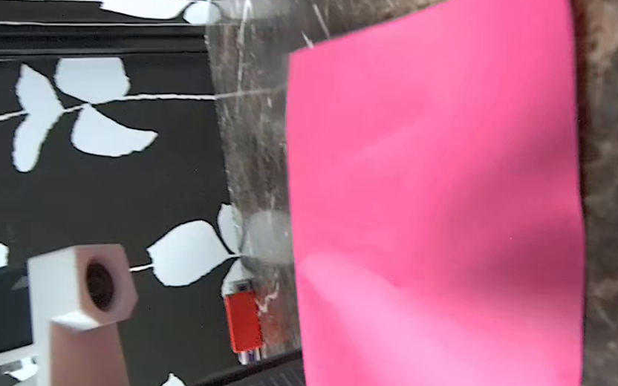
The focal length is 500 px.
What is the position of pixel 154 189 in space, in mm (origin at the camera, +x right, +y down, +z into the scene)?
(-188, -3, 704)

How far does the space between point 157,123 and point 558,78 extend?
678 mm

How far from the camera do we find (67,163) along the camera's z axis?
689 millimetres

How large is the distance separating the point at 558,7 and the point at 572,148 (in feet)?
0.072

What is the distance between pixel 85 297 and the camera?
0.693ft

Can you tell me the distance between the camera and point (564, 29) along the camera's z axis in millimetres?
75

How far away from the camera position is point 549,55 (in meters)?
0.078

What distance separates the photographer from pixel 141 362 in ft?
2.237

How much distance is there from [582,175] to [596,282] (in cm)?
1.7

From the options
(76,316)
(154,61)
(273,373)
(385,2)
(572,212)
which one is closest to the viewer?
(572,212)

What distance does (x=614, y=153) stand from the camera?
69mm

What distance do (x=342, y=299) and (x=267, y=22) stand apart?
207 mm

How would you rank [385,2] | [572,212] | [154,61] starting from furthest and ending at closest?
[154,61], [385,2], [572,212]

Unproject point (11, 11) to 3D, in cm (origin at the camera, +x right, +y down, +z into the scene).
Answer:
(-31.4, -18.5, 63.7)

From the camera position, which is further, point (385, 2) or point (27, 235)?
point (27, 235)

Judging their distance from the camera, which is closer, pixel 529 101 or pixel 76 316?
pixel 529 101

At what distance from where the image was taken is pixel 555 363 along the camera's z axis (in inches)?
3.36

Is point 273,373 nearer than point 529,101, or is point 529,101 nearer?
point 529,101

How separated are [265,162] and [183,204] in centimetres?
34.9

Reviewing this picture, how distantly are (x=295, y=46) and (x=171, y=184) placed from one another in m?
0.487

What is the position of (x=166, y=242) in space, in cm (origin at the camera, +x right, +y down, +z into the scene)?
(-17.3, 6.1, 70.1)

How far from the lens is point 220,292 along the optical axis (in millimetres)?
706

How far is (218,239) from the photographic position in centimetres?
71.2
